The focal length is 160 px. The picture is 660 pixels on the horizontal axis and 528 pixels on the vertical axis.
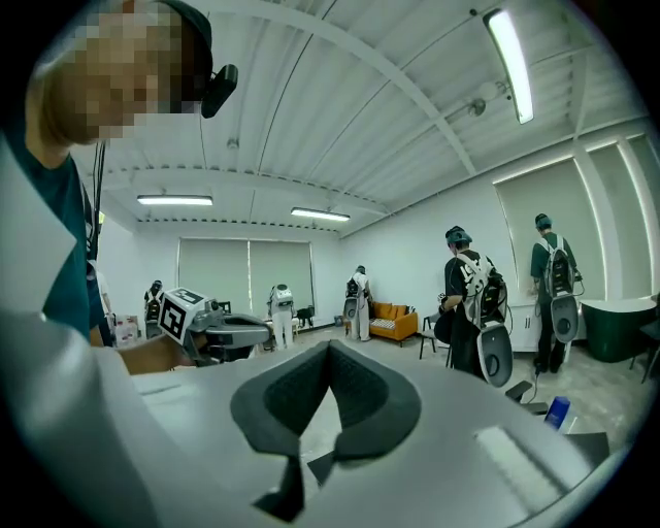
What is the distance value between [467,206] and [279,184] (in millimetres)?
3190

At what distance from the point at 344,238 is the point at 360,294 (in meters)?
2.332

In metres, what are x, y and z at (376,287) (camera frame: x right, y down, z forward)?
(1.253, 0.606, 3.966)

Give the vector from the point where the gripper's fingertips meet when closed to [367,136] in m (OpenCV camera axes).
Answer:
(0.465, -1.573, 1.418)

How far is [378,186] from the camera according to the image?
8.618 ft

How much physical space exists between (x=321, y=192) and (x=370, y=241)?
2109 mm

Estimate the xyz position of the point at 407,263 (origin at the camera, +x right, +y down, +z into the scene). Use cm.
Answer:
(173.4, -1.5, 322.1)

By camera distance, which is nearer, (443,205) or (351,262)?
(443,205)

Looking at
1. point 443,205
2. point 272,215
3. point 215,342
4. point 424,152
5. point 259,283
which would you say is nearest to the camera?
point 215,342

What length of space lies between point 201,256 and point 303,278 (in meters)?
2.816

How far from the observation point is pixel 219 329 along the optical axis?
223 millimetres

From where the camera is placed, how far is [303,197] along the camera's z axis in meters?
2.489

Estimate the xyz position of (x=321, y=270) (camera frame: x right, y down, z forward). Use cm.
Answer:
(-24.2, 20.0, 473.0)

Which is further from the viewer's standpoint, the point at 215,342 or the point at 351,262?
the point at 351,262

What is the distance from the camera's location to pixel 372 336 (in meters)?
3.310

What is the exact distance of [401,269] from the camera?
3356 mm

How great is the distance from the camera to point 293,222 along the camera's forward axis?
13.144ft

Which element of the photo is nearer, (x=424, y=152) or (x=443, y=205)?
(x=424, y=152)

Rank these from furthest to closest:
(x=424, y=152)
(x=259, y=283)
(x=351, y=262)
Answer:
1. (x=351, y=262)
2. (x=259, y=283)
3. (x=424, y=152)

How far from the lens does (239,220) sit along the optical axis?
3422 millimetres

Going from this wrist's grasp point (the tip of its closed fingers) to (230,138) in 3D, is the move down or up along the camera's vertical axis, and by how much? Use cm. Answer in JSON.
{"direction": "up", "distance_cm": 145.6}

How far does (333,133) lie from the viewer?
4.839ft

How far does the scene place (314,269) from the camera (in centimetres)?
462.7

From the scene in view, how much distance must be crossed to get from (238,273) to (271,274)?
0.867 meters

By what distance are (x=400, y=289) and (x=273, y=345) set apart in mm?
3129

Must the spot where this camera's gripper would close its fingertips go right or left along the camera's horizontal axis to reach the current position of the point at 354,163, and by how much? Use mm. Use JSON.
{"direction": "right", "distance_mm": 369}

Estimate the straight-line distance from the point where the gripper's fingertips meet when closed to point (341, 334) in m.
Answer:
4.050
